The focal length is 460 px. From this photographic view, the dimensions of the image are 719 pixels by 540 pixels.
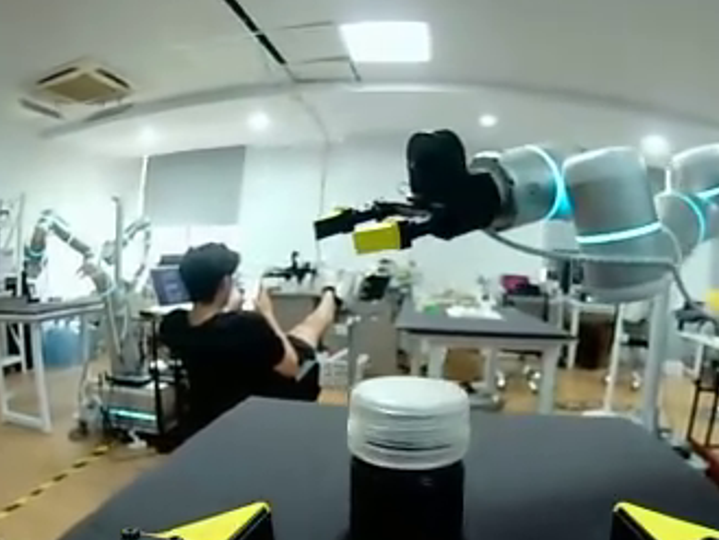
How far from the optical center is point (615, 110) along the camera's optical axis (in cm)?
319.4

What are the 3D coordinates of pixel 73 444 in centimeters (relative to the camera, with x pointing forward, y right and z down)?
(237.3, -186.0, 99.3)

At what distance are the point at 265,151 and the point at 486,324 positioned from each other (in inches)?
157.37

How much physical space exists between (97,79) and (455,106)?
319.1cm

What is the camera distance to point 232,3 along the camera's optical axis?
2.430 meters

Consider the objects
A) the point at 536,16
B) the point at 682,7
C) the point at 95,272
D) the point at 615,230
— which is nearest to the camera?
the point at 615,230

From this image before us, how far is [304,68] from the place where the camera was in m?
3.435

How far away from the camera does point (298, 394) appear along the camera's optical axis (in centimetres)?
180.7

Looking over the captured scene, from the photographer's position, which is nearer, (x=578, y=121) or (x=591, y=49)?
(x=591, y=49)

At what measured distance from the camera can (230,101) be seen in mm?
3900

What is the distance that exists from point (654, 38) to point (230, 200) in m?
4.488

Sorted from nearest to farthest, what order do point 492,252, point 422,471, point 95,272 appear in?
point 422,471, point 95,272, point 492,252

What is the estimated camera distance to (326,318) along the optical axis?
2523mm

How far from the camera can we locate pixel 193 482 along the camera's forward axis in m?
0.461

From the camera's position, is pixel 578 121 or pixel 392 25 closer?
pixel 392 25

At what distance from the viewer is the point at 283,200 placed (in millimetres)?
5043

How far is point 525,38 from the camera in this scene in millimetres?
2519

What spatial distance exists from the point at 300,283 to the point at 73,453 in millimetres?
2582

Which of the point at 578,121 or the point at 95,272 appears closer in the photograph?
the point at 95,272

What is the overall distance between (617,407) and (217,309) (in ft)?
8.982

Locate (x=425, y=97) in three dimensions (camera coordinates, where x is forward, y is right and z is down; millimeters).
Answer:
(3713, 505, -1473)

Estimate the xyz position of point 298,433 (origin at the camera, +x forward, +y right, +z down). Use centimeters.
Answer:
(63.8, -9.3, 23.3)

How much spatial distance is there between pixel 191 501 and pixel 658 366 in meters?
2.447
